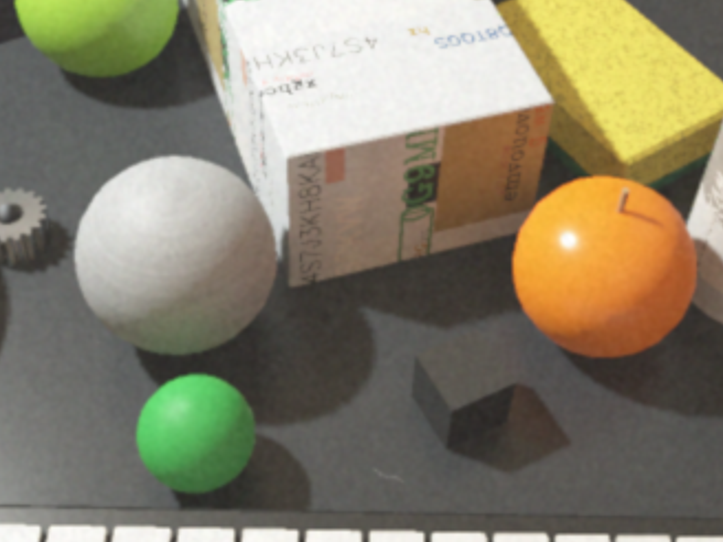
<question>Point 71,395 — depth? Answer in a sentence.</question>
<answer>From the look of it, point 71,395 is 411 mm from the camera.</answer>
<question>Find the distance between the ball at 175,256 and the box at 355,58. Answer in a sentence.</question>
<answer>The ball at 175,256 and the box at 355,58 sit about 101 mm from each other.</answer>
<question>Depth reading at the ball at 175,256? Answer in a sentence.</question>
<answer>Relative to the camera, the ball at 175,256 sits at a depth of 374 mm.</answer>
